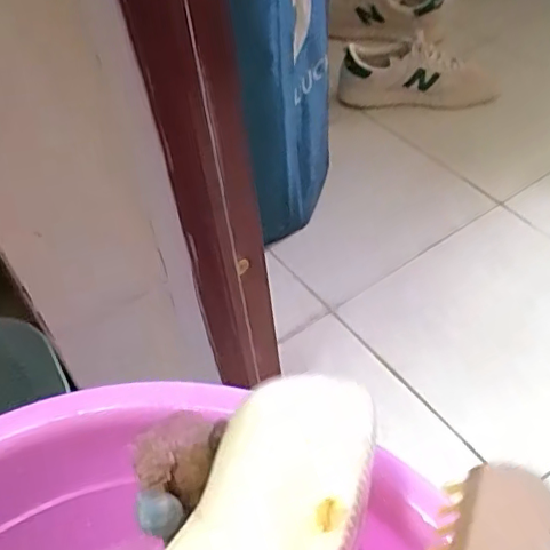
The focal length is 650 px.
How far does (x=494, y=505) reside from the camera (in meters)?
0.215

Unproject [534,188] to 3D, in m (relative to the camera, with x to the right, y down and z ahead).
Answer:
(0.371, -0.124, 0.943)

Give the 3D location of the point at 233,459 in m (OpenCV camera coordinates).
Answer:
(-0.016, 0.072, 0.253)

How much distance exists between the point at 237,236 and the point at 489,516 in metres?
0.344

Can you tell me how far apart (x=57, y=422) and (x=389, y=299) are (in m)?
0.538

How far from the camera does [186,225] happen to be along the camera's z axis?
0.482 metres

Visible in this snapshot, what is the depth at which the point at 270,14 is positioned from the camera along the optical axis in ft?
2.100

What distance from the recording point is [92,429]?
36.3 centimetres

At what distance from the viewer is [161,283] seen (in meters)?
0.515

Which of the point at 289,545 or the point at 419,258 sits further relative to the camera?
the point at 419,258

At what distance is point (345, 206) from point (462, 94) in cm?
29.0

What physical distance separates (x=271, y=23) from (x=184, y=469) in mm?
510

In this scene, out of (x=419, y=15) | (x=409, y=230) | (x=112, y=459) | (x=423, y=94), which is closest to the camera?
(x=112, y=459)

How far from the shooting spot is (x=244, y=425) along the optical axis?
26.1cm

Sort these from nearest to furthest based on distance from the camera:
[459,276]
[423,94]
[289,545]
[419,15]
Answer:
1. [289,545]
2. [459,276]
3. [423,94]
4. [419,15]

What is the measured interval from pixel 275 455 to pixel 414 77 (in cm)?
93.2

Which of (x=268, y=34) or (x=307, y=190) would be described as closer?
(x=268, y=34)

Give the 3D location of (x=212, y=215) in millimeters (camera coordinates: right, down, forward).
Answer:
(-46, -44, 473)

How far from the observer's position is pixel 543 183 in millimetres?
944

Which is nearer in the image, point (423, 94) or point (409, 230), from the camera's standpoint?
point (409, 230)

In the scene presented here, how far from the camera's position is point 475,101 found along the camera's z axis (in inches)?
42.19

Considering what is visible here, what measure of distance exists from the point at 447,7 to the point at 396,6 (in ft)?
0.500

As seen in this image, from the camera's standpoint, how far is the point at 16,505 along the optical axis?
382 millimetres
